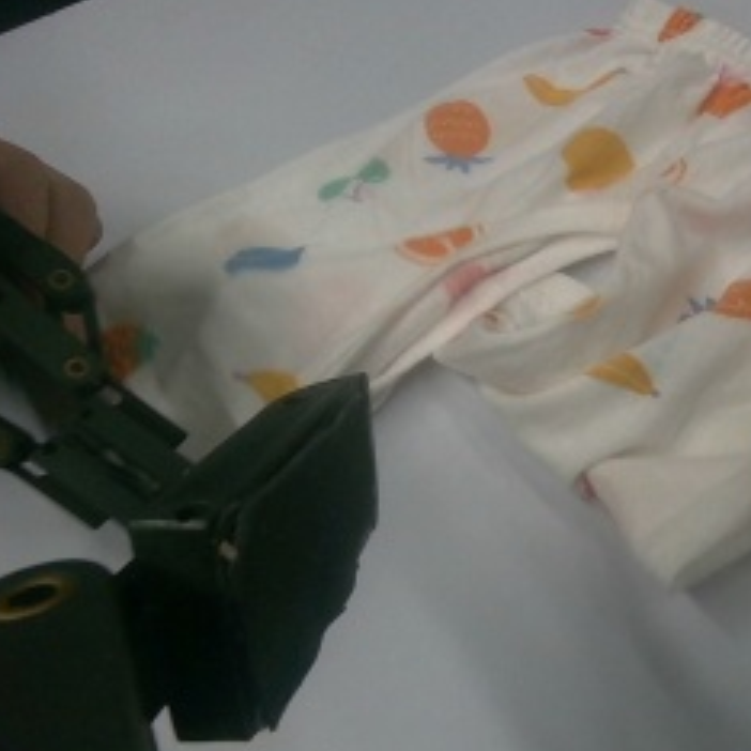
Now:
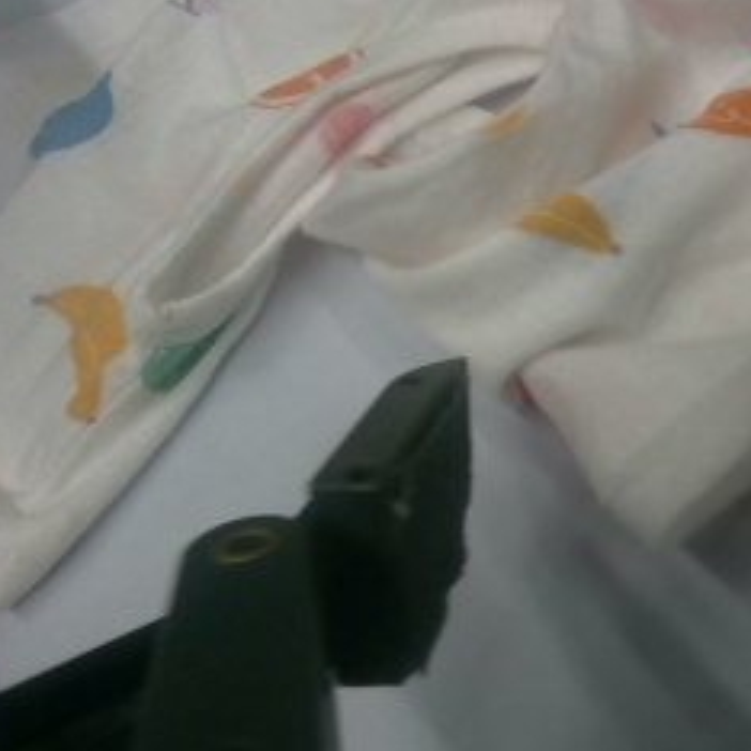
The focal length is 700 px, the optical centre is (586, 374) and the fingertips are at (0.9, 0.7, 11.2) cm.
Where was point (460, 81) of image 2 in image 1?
[552, 253]
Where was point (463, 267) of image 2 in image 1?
[551, 399]
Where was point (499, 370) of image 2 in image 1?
[571, 470]
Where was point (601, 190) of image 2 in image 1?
[647, 353]
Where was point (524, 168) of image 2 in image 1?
[596, 335]
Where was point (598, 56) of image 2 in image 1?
[650, 258]
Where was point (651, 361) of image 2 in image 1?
[674, 469]
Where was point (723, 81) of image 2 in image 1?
[740, 270]
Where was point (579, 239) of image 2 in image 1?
[630, 385]
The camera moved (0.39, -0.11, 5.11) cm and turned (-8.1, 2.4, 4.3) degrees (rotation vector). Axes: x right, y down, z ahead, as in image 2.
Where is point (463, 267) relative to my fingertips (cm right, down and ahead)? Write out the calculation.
Match in image 1: (551, 399)
Lens distortion: small
Without the rotation = (551, 399) rotated by (8.1, -2.4, -4.3) degrees = (520, 303)
Disparity in x = 520 − 463 = 57 px
Pixels from centre = 520 − 586 = -66 px
Depth = (focal length × move right − pixels from centre × move ahead) / disparity = (700 × 0.39 − (-66) × 5.11) / 57 = (273 − (-337.26)) / 57 = 610.26 / 57 = 10.7 cm
Right of the camera = (x − centre x) × depth / focal length = (463 − 586) × 10.7 / 700 = -1.9 cm
Down from the camera = (y − centre y) × depth / focal length = (267 − 374) × 10.7 / 700 = -1.6 cm
From the fingertips = (right, down, depth) − fingertips = (-1.9, -1.6, 10.7) − (0.9, 0.7, 11.2) = (-2.8, -2.3, -0.5) cm
Is that point where the fingertips would close? no
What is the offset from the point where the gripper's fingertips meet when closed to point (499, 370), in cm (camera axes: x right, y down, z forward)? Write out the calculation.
Match in image 1: (571, 470)
Lens distortion: small
Without the rotation = (571, 470) rotated by (8.1, -2.4, -4.3) degrees = (545, 373)
Disparity in x = 545 − 499 = 46 px
Pixels from centre = 545 − 586 = -41 px
Depth = (focal length × move right − pixels from centre × move ahead) / disparity = (700 × 0.39 − (-41) × 5.11) / 46 = (273 − (-209.51)) / 46 = 482.51 / 46 = 10.5 cm
Right of the camera = (x − centre x) × depth / focal length = (499 − 586) × 10.5 / 700 = -1.3 cm
Down from the camera = (y − centre y) × depth / focal length = (370 − 374) × 10.5 / 700 = -0.1 cm
From the fingertips = (right, down, depth) − fingertips = (-1.3, -0.1, 10.5) − (0.9, 0.7, 11.2) = (-2.2, -0.8, -0.7) cm
Is that point where the fingertips would close? maybe
